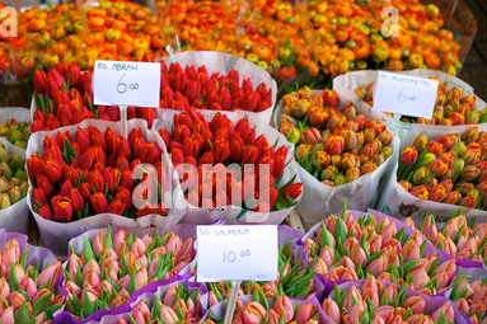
Question: ok so the white price tag at pixel (x=237, y=253) and the pink tulip at pixel (x=9, y=256), which one is further away from the camera in this shot
Answer: I think the pink tulip.

Question: the pink tulip at pixel (x=9, y=256) broader than 0.07 m
Reply YES or NO.
Answer: NO

Question: What is the distance between the camera and the white paper wrapping at pixel (x=101, y=220)? No need to be exact.
Answer: Maybe 1.7 m.

